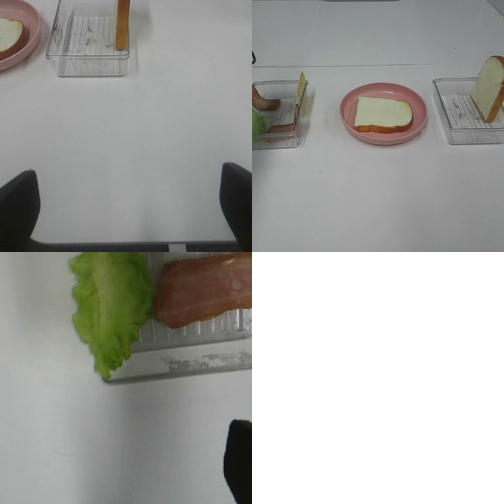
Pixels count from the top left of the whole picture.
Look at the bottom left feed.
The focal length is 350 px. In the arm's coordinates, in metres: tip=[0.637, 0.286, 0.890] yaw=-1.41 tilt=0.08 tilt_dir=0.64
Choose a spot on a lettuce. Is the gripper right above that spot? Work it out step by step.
Lettuce: pixel (112, 291)
Spot straight below the gripper: (87, 342)
Offset right in the picture ≈ 0.017 m
Offset up in the picture ≈ 0.036 m
Picture right, in the arm's axes = (cos(yaw), sin(yaw)) = (cos(-1.41), sin(-1.41)) = (0.160, -0.987)
Picture up, in the arm's axes = (-sin(yaw), cos(yaw)) = (0.987, 0.160)
Move = offset right × picture right + offset up × picture up = 0.017 × (0.160, -0.987) + 0.036 × (0.987, 0.160) = (0.038, -0.011) m
Goal = tip + move = (0.637, 0.286) + (0.038, -0.011) = (0.675, 0.275) m
Distance to move = √(0.038² + (-0.011)²) = 0.040 m
Lined up (within 0.02 m)? 0.040 ≥ 0.02, so no
